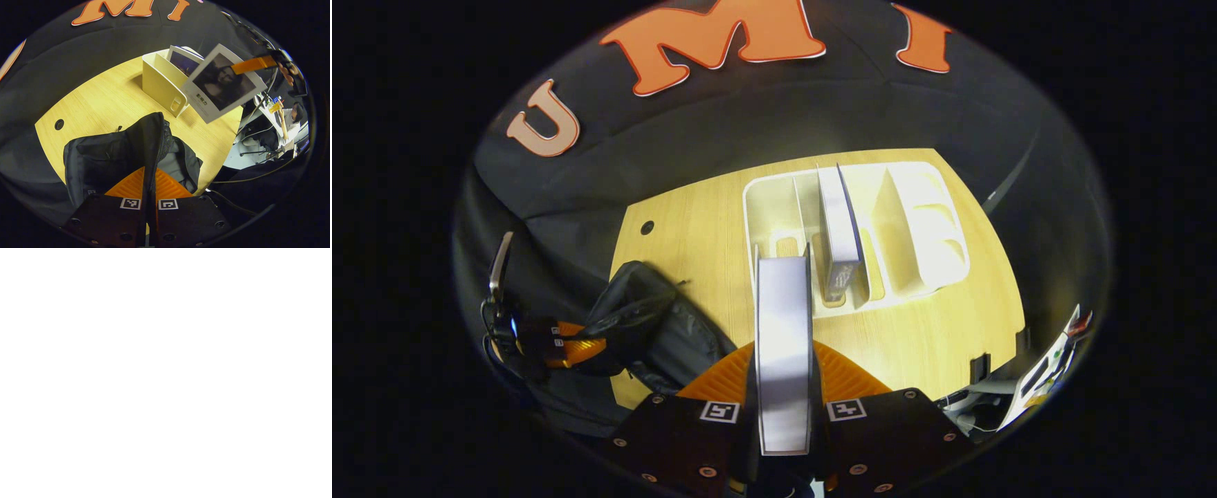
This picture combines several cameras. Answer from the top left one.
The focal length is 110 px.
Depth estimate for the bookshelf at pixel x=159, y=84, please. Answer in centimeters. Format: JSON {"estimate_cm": 36.6}
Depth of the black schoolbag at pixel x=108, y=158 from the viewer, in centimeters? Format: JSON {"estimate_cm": 28.1}
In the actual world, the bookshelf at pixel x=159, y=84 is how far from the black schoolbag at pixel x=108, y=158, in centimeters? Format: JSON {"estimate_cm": 32.6}
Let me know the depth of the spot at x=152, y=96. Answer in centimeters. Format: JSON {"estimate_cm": 45.4}
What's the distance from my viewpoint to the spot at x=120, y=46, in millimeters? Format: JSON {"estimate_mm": 382}
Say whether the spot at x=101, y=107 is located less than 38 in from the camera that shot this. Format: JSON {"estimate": true}
